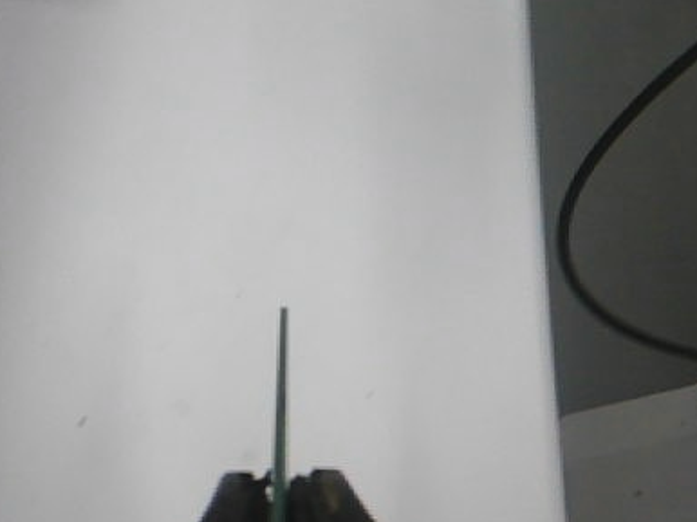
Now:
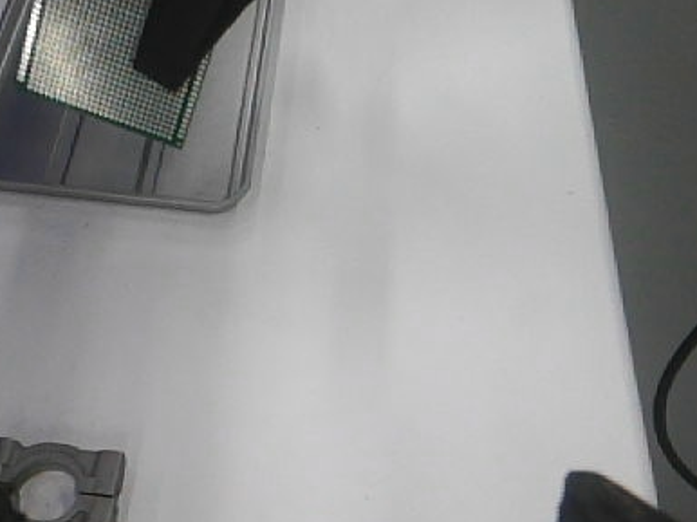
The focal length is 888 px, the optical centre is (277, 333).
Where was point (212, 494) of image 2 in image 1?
[62, 287]
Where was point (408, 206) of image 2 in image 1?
out of view
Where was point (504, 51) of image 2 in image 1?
out of view
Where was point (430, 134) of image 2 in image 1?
out of view
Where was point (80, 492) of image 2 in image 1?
out of view
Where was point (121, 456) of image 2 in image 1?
out of view
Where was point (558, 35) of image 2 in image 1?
out of view
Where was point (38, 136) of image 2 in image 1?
out of view
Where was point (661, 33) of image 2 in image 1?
out of view
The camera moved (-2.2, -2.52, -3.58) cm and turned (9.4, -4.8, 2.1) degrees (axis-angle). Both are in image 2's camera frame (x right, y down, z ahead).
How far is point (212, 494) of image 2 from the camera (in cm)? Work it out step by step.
Match in image 1: (62, 287)
Lens distortion: small
Corrected for the turn = (62, 287) rotated by (-9.4, 4.8, -2.1) degrees = (140, 439)
Shift in x = 140 - 212 = -72 px
Pixels from centre = 140 - 277 = -137 px
Depth = (focal length * move right - pixels from centre * move ahead) / shift = (888 * (-2.2) - (-137) * (-3.58)) / (-72) = (-1953.6 - 490.46) / (-72) = -2444.06 / (-72) = 33.9 cm
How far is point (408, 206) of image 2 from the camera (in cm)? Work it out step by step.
Match in image 1: out of view, so can't triangulate
Estimated depth ~ 43.6 cm
